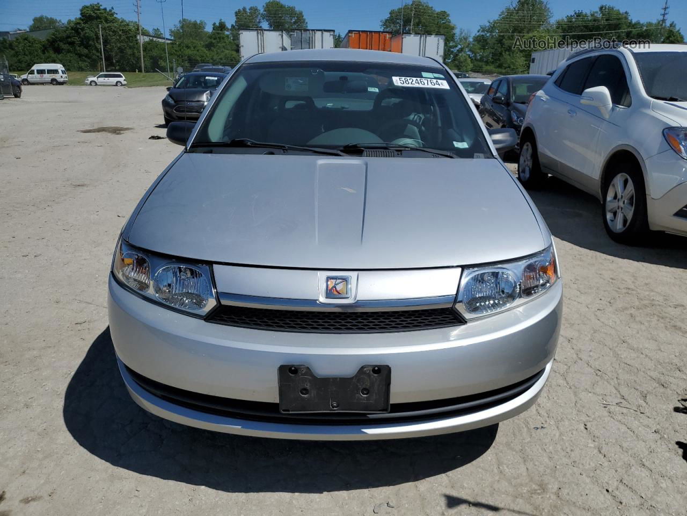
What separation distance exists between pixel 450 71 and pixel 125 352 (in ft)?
9.20

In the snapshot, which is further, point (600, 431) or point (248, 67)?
point (248, 67)

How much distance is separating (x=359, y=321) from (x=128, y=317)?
0.84m

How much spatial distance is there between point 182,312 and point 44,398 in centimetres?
122

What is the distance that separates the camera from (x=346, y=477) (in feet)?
7.30

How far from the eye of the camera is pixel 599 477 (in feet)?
7.30

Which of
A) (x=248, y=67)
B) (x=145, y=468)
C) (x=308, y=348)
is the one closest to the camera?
(x=308, y=348)

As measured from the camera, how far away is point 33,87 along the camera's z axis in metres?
46.6

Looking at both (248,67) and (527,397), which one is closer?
(527,397)

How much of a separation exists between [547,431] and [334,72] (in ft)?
7.61

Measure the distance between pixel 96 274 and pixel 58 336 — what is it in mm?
1022

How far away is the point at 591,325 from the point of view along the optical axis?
139 inches

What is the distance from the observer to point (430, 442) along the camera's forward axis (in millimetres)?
2447

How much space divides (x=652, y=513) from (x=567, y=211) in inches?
185

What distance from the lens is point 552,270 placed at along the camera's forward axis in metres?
2.23

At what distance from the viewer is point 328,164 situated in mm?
2697

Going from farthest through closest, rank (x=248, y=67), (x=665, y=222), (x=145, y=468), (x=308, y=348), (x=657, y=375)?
(x=665, y=222)
(x=248, y=67)
(x=657, y=375)
(x=145, y=468)
(x=308, y=348)

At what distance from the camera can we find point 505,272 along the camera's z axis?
2053 millimetres

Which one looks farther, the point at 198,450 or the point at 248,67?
the point at 248,67

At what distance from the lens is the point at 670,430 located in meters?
2.51

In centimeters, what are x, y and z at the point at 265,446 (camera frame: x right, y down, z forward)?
(-33, 80, 238)

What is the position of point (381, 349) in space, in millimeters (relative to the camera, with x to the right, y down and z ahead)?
(124, 298, 1850)

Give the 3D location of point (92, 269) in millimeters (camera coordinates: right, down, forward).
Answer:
(-1930, 84, 4328)
